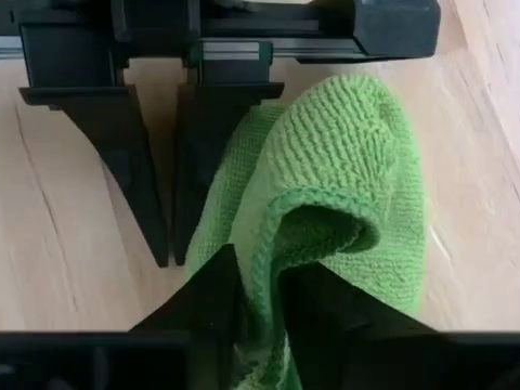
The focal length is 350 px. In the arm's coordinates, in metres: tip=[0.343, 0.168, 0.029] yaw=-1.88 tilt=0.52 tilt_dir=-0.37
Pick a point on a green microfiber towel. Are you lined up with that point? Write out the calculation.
Green microfiber towel: at (351, 163)
Where the gripper would land: (265, 257)
Gap right in the picture ≈ 0.018 m
Gap up in the picture ≈ 0.023 m
Picture right, in the arm's axes = (cos(yaw), sin(yaw)) = (cos(-1.88), sin(-1.88)) = (-0.304, -0.953)
Picture up, in the arm's axes = (-sin(yaw), cos(yaw)) = (0.953, -0.304)
Move = gap right × picture right + gap up × picture up = 0.018 × (-0.304, -0.953) + 0.023 × (0.953, -0.304) = (0.016, -0.024) m
Target = tip + move = (0.343, 0.168) + (0.016, -0.024) = (0.359, 0.144) m
Distance to move = √(0.016² + (-0.024)²) = 0.029 m
Lined up (within 0.02 m)? 0.029 ≥ 0.02, so no
